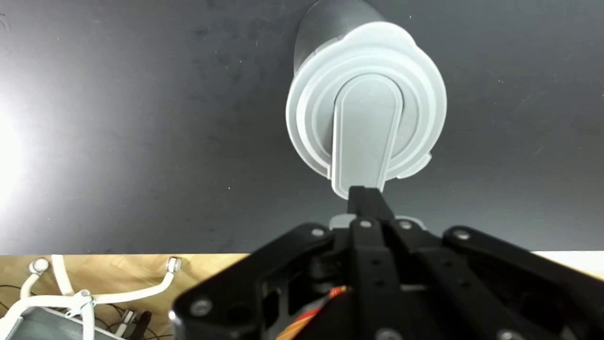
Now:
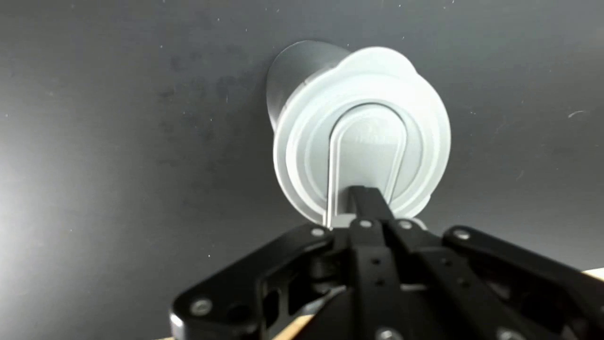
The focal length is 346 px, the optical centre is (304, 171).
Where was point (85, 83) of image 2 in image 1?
[127, 15]
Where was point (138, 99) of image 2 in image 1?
[174, 35]
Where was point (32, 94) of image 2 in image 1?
[80, 21]
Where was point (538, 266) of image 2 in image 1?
on the gripper
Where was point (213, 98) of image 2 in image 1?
[244, 41]
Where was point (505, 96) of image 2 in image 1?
[537, 67]
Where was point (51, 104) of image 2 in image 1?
[97, 32]
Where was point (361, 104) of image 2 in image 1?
[364, 73]
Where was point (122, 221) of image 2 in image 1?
[156, 147]
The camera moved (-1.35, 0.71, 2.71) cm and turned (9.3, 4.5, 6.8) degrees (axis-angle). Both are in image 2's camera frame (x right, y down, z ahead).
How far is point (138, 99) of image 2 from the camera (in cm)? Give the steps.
Same point in image 1: (174, 35)
Lens distortion: small
With the camera's turn undone = (174, 35) rotated by (-9.3, -4.5, -6.8) degrees = (137, 110)
Parallax in y = 110 - 99 = 11 px
Pixels from centre = 110 - 171 = -61 px
Depth = (focal length · move down - pixels from centre · move ahead) / parallax = (346 · 0.71 - (-61) · 2.71) / 11 = (245.66 - (-165.31)) / 11 = 410.97 / 11 = 37.4 cm
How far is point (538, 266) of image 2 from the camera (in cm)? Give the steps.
Same point in image 1: it moves with the camera, so can't triangulate
Depth ≈ 10.4 cm
